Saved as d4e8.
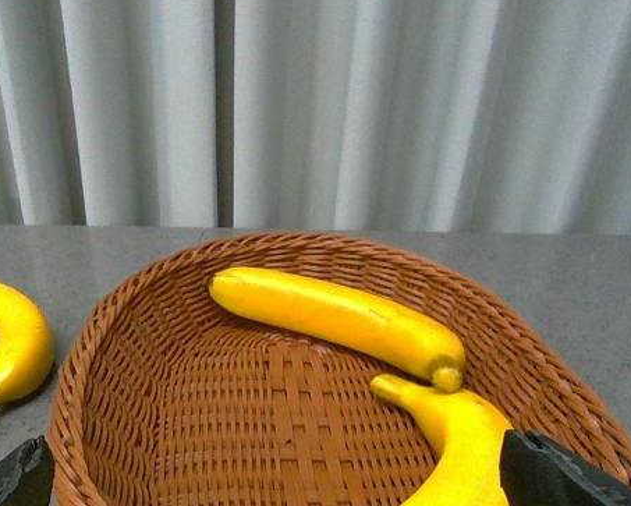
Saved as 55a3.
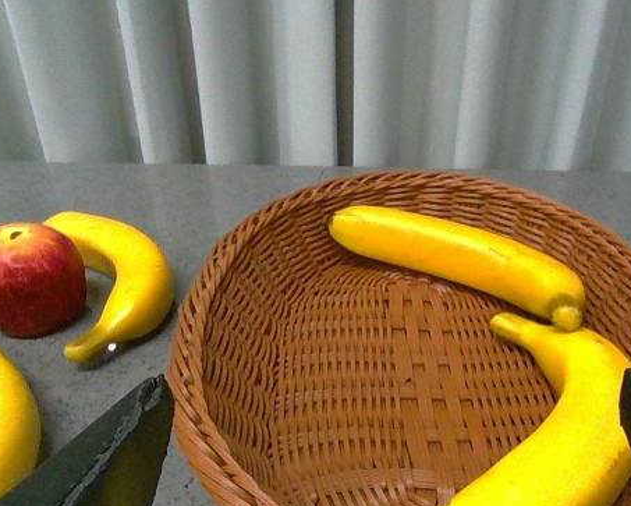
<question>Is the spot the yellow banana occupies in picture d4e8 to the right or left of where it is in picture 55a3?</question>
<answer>left</answer>
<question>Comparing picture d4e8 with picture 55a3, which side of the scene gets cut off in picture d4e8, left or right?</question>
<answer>left</answer>
